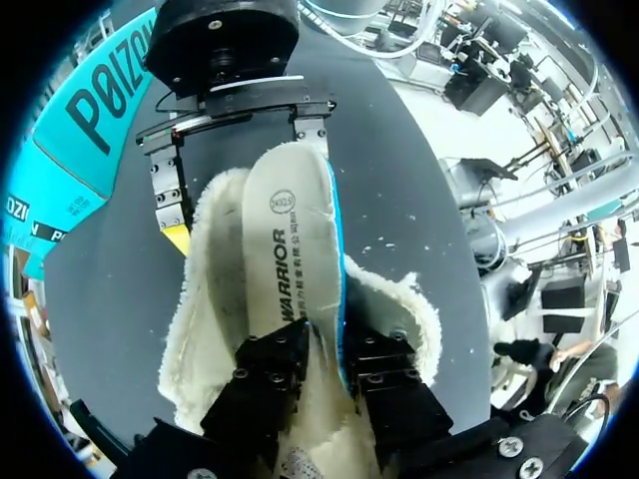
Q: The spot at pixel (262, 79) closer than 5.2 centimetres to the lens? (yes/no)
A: no
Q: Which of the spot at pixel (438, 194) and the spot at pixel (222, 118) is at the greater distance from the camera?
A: The spot at pixel (438, 194) lies farther out.
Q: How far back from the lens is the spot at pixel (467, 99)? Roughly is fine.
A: It's roughly 120 centimetres from the lens.
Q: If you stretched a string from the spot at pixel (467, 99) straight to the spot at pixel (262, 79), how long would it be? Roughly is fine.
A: Somewhere around 208 centimetres.
